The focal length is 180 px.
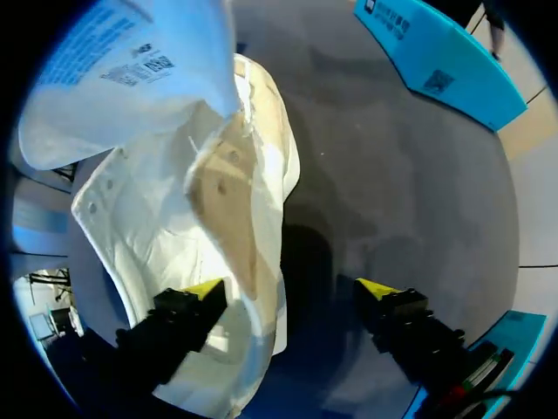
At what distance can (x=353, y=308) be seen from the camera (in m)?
0.143

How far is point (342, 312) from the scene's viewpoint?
0.143 m

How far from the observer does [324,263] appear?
15.0cm

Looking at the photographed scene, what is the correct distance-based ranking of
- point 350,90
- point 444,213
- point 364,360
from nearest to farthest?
point 364,360
point 444,213
point 350,90

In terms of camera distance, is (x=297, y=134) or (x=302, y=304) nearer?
(x=302, y=304)

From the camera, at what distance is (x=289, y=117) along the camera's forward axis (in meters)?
0.170

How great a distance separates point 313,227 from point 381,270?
7.5 centimetres

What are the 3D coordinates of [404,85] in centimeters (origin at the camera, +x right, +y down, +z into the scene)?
(16.9, -19.1, 18.3)

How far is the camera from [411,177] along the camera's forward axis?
0.161 m

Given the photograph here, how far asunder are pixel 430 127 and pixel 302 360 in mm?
312

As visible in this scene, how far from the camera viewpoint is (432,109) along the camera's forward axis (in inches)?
7.01

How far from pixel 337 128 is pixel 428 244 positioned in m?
0.153

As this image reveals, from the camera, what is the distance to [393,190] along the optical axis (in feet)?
0.520

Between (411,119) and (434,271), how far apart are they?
184 millimetres

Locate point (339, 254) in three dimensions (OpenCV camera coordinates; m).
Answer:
(0.041, 0.034, 0.150)

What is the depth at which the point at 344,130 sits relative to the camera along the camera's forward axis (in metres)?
0.168

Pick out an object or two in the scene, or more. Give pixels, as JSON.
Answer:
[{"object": "shoe", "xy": [217, 200]}]
